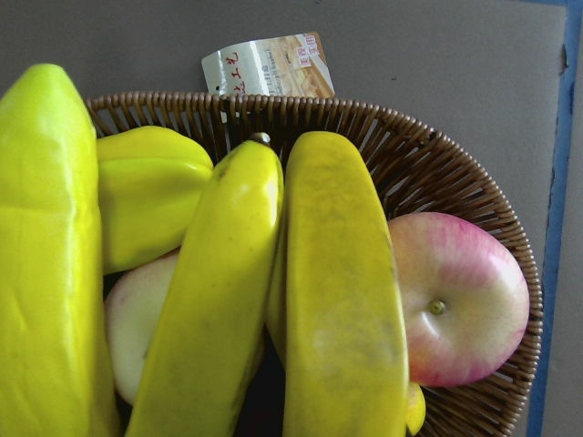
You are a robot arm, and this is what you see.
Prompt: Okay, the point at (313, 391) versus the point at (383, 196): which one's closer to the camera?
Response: point at (313, 391)

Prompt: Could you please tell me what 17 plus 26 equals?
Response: It equals 43.

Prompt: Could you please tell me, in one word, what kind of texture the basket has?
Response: Woven

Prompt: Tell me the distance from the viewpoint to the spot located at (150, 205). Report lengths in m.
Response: 0.185

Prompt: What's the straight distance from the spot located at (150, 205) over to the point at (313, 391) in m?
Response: 0.113

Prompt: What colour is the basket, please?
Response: The basket is brown.

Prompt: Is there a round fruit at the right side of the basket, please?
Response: Yes, there is a round fruit at the right side of the basket.

